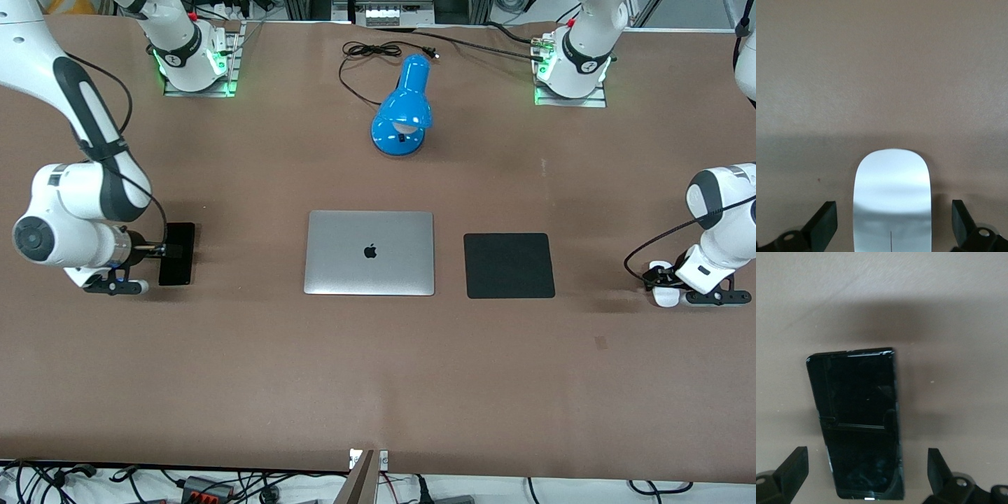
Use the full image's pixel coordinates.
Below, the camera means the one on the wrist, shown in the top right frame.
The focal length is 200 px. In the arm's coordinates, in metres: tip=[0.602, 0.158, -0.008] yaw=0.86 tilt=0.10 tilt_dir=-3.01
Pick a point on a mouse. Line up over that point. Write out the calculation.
Mouse: pixel (892, 200)
Spot straight below the gripper: (895, 205)
Offset right in the picture ≈ 0.000 m
Offset up in the picture ≈ 0.009 m
Picture right, in the arm's axes = (cos(yaw), sin(yaw)) = (cos(0.86), sin(0.86)) = (0.652, 0.758)
Picture up, in the arm's axes = (-sin(yaw), cos(yaw)) = (-0.758, 0.652)
Move = offset right * picture right + offset up * picture up = 0.000 * (0.652, 0.758) + 0.009 * (-0.758, 0.652) = (-0.007, 0.006) m
Target = tip + move = (0.602, 0.158) + (-0.007, 0.006) = (0.595, 0.164) m
Distance to move = sqrt((-0.007)^2 + 0.006^2) = 0.009 m
Lined up to begin with (within 0.02 m)? 0.009 < 0.02, so yes
